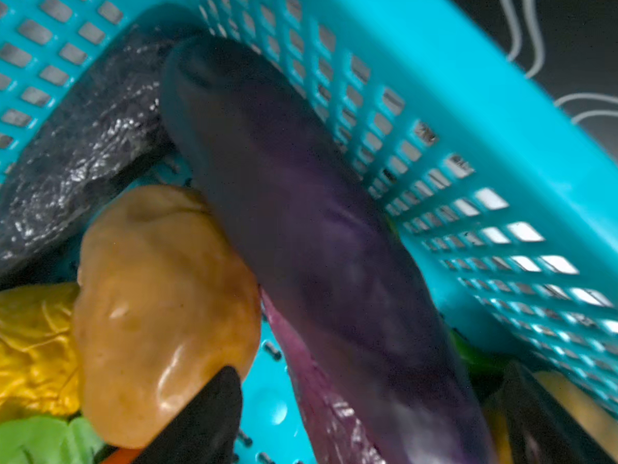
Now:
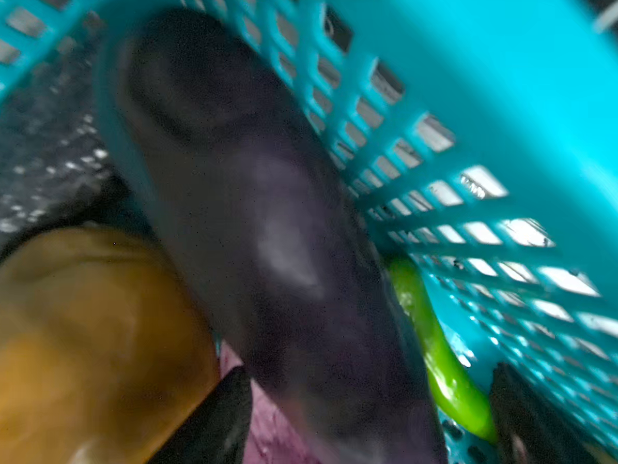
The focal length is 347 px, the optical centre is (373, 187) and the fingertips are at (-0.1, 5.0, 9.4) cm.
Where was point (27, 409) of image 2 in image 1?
[147, 311]
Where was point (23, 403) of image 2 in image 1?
[144, 305]
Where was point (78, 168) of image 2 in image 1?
[124, 127]
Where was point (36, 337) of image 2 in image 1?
[157, 259]
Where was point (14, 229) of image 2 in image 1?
[80, 179]
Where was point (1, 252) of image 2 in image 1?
[70, 198]
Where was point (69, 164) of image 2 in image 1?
[118, 123]
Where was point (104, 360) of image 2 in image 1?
[203, 282]
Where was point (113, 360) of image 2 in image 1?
[209, 283]
